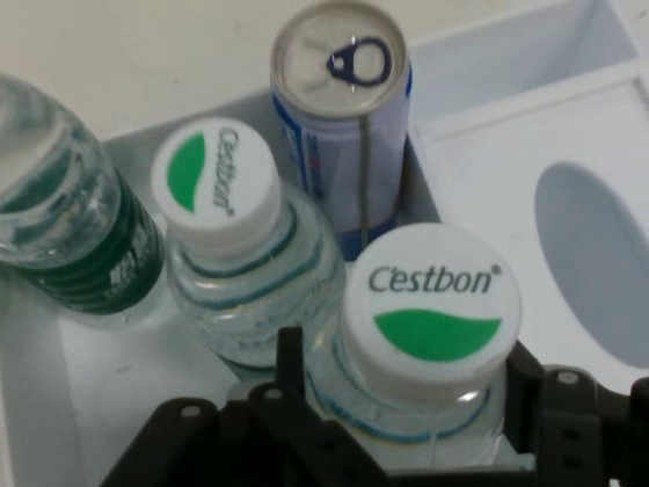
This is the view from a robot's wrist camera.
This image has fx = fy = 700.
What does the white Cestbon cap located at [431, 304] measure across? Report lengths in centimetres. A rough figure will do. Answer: 4 cm
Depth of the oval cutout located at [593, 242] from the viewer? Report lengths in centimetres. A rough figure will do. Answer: 28 cm
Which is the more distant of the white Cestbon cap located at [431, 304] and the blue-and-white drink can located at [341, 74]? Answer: The blue-and-white drink can
